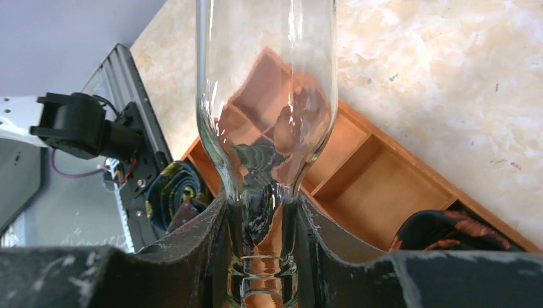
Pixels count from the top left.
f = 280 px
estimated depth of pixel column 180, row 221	31 cm
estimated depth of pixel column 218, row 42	10 cm
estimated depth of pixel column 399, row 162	27 cm
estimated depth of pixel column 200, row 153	38 cm
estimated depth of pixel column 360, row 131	30 cm
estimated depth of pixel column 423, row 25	30 cm
